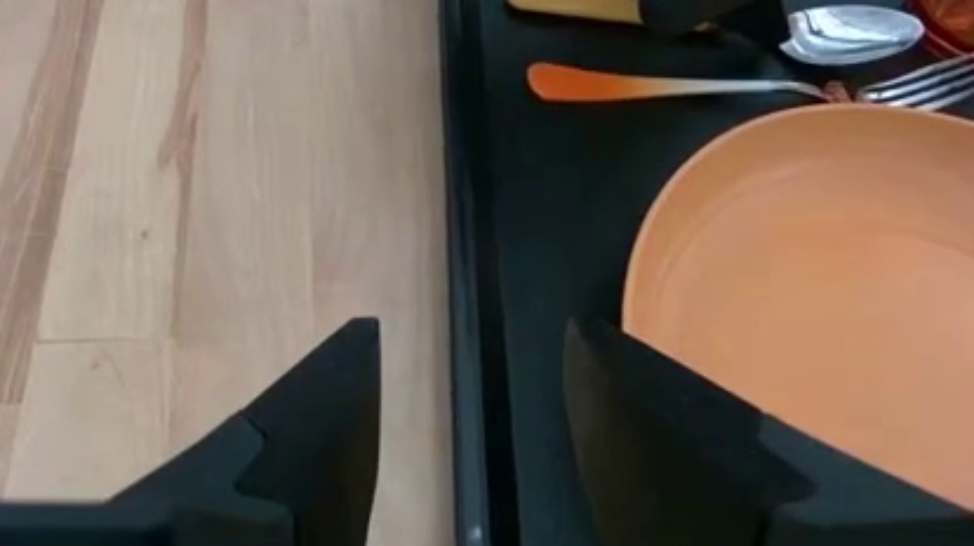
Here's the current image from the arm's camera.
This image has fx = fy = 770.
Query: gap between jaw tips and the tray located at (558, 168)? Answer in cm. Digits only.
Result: 21.3
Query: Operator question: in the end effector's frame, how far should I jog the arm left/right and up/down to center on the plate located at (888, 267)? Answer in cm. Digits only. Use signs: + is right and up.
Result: (17.8, -6.5)
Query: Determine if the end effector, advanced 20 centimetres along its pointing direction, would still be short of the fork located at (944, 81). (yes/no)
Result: yes
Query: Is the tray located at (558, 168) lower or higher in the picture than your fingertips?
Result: higher
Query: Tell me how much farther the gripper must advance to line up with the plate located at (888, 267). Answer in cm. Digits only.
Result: 17.3
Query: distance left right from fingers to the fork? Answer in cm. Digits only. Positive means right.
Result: 24.8
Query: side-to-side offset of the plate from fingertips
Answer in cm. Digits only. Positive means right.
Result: 17.8
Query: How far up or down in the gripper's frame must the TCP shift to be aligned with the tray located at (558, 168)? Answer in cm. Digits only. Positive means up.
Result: -3.5
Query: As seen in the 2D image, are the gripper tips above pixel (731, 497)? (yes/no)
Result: yes
